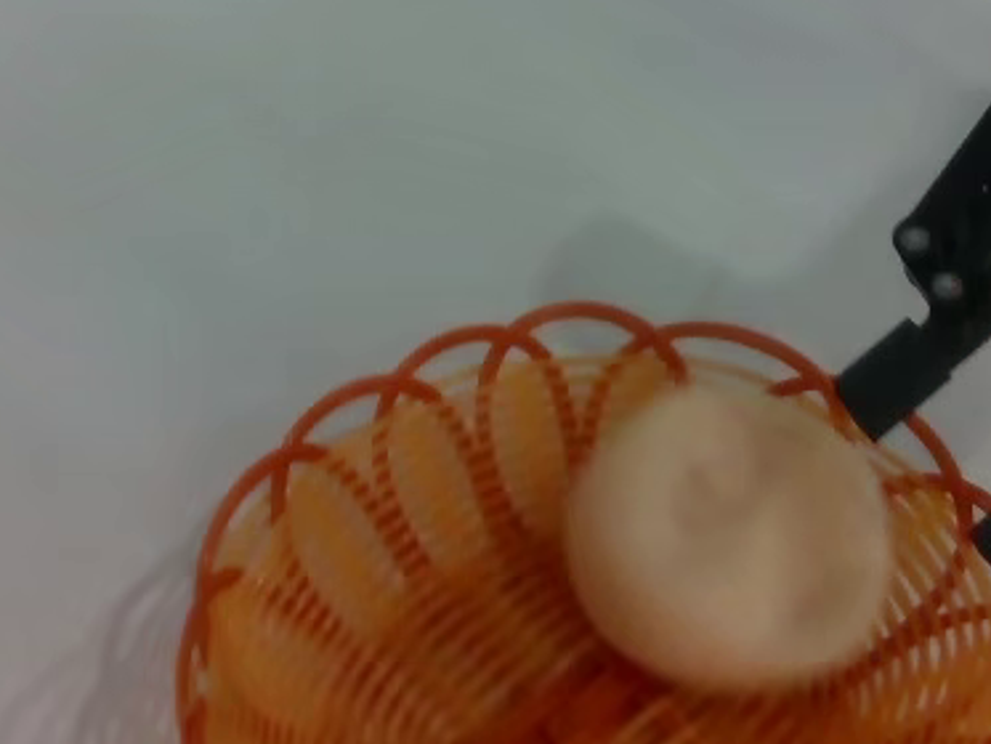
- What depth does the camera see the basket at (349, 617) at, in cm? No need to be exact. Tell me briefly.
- Looking through the camera, the basket at (349, 617) is about 32 cm away.
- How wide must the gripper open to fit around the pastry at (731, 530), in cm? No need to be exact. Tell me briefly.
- The true width of the pastry at (731, 530) is 6 cm.
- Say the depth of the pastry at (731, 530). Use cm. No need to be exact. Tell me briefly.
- From the lens, the pastry at (731, 530) is about 31 cm away.
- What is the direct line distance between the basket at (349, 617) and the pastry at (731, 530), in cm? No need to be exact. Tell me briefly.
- The estimated distance from the pastry at (731, 530) to the basket at (349, 617) is 8 cm.
